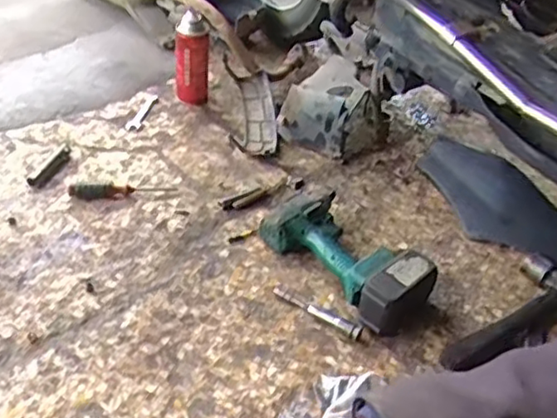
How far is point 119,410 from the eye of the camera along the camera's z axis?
29.52 inches

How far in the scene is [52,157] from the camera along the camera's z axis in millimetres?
1065

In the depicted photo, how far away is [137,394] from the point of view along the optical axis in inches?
30.06

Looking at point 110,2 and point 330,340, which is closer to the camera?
point 330,340

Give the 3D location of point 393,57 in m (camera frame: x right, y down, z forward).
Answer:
(0.172, -0.226, 0.962)

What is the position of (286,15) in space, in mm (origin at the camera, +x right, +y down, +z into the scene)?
(17, -402, 1337)

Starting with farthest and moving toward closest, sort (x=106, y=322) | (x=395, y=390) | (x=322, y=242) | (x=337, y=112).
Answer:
(x=337, y=112) → (x=322, y=242) → (x=106, y=322) → (x=395, y=390)

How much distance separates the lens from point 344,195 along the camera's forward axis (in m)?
1.080

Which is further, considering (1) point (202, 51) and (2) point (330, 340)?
(1) point (202, 51)

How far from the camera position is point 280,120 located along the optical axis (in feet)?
3.838

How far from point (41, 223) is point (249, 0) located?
0.737m

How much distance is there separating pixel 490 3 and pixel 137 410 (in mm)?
686

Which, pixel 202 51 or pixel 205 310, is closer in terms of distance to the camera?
pixel 205 310

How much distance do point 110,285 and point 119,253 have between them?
6.0 cm

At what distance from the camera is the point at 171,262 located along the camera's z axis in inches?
36.76

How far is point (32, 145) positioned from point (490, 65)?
740 millimetres

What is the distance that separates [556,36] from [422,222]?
0.346 meters

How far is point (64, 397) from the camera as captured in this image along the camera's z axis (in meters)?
0.754

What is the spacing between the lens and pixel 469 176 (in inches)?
42.18

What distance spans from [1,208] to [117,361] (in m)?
0.334

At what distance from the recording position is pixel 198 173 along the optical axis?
1.081m

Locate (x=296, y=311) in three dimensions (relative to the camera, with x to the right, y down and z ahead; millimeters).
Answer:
(25, 140, 884)

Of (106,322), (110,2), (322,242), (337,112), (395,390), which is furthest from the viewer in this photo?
(110,2)
